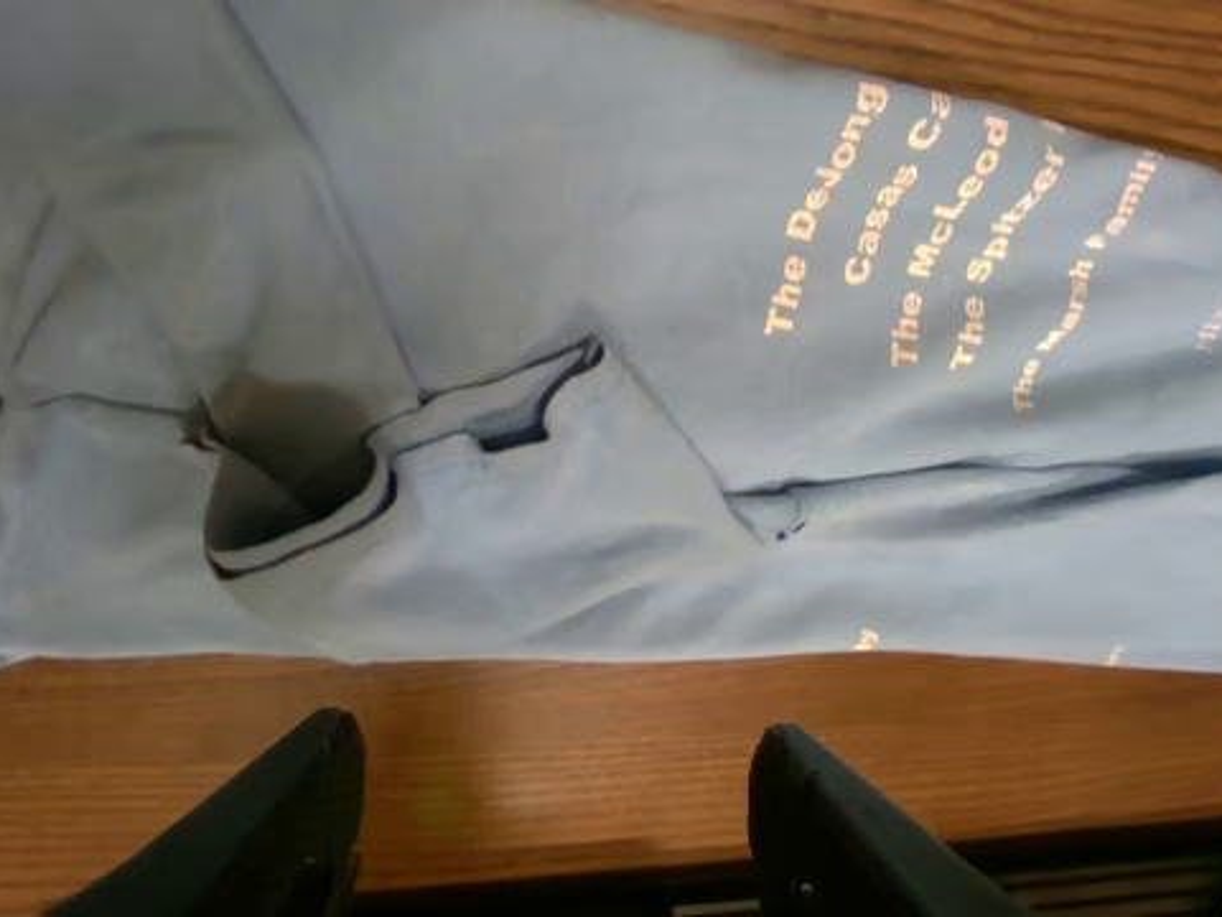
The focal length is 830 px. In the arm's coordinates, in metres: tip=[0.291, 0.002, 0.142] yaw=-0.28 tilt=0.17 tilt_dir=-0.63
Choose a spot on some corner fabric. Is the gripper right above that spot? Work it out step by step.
Corner fabric: pixel (490, 329)
Going straight down, the gripper lands at: (474, 314)
Error right in the picture ≈ 0.004 m
Error up in the picture ≈ -0.004 m
Picture right, in the arm's axes = (cos(yaw), sin(yaw)) = (cos(-0.28), sin(-0.28)) = (0.961, -0.276)
Picture up, in the arm's axes = (-sin(yaw), cos(yaw)) = (0.276, 0.961)
Move = error right × picture right + error up × picture up = 0.004 × (0.961, -0.276) + (-0.004) × (0.276, 0.961) = (0.003, -0.005) m
Target = tip + move = (0.291, 0.002) + (0.003, -0.005) = (0.294, -0.003) m
Length of the move = √(0.003² + (-0.005)²) = 0.006 m
Lined up (within 0.02 m)? 0.006 < 0.02, so yes
